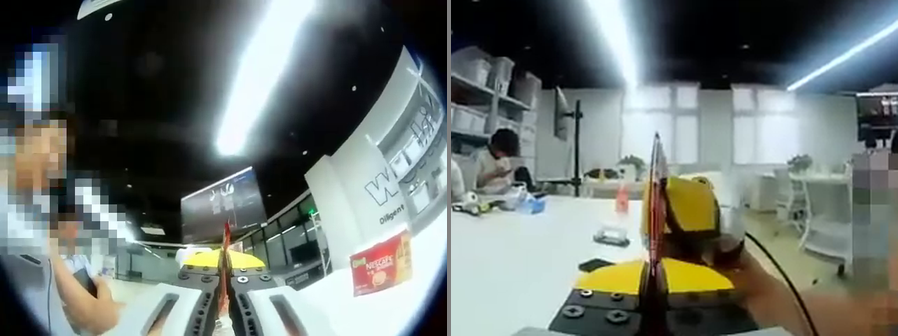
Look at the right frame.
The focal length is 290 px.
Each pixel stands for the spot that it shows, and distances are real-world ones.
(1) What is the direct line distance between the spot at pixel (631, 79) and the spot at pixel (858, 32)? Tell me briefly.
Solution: 4.07 m or so.
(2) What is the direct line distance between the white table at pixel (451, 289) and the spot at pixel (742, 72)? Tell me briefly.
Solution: 5.09 m or so.
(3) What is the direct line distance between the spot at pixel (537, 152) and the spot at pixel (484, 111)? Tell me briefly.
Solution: 1.66 m or so.
